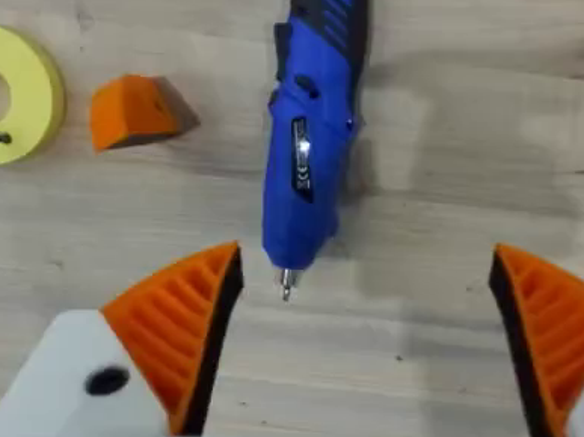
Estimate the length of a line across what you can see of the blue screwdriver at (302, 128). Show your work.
Real size: about 5.1 cm
Opposite edges: (270, 125), (354, 133)
Size in the image = sqrt((354 - 270)^2 + (133 - 125)^2) = 84 px
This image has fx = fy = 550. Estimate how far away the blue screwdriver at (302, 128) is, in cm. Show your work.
Depth = focal length * real size / size in the image = 550 * 5.1 / 84 = 33.4 cm
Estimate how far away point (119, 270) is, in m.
0.389
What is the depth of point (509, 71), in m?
0.359
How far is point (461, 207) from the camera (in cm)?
37.8
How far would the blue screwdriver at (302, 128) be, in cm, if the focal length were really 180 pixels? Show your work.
Depth = focal length * real size / size in the image = 180 * 5.1 / 84 = 10.9 cm
